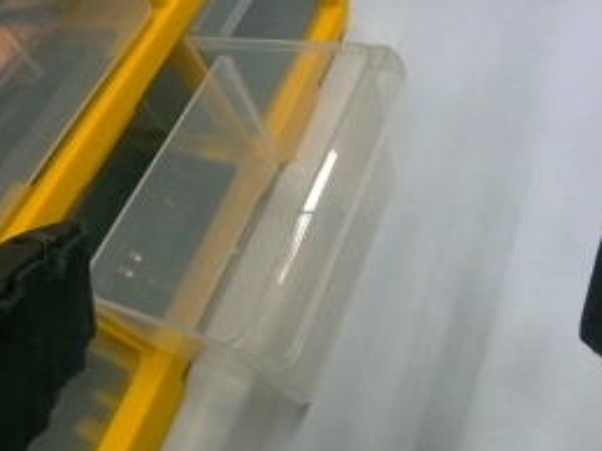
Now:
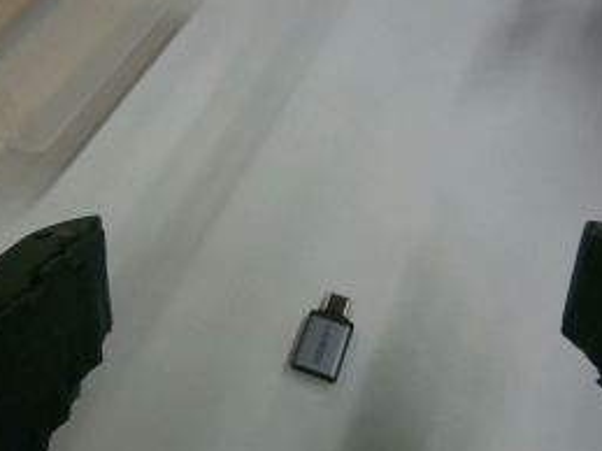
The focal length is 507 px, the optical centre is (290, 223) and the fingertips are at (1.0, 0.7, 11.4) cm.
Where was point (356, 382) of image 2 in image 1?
out of view
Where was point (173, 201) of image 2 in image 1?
[418, 413]
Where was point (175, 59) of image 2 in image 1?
[382, 255]
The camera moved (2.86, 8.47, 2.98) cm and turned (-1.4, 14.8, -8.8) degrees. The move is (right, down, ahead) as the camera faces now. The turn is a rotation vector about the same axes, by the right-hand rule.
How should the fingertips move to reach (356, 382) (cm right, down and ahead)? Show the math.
In image 1: out of view, so can't triangulate
Depth by eye: about 15.1 cm
Right of the camera = (x - centre x) * depth / focal length = (356 - 290) * 15.1 / 507 = 2.0 cm
Down from the camera = (y - centre y) * depth / focal length = (382 - 223) * 15.1 / 507 = 4.7 cm
Offset = (right, down, depth) - fingertips = (2.0, 4.7, 15.1) - (1.0, 0.7, 11.4) = (1.0, 4.0, 3.7) cm
Would the fingertips close on that exact spot? no
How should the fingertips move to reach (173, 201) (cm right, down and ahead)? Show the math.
In image 1: (418, 413)
Lens distortion: small
With the camera's turn undone = (418, 413) rotated by (1.4, -14.8, 8.8) degrees = (256, 402)
Parallax in y = 402 - 201 = 201 px
Pixels from centre = 402 - 223 = 179 px
Depth = (focal length * move down - pixels from centre * move ahead) / parallax = (507 * 8.47 - 179 * 2.98) / 201 = (4294.29 - 533.42) / 201 = 3760.87 / 201 = 18.7 cm
Right of the camera = (x - centre x) * depth / focal length = (173 - 290) * 18.7 / 507 = -4.3 cm
Down from the camera = (y - centre y) * depth / focal length = (201 - 223) * 18.7 / 507 = -0.8 cm
Offset = (right, down, depth) - fingertips = (-4.3, -0.8, 18.7) - (1.0, 0.7, 11.4) = (-5.3, -1.5, 7.3) cm
Would the fingertips close on that exact spot? no
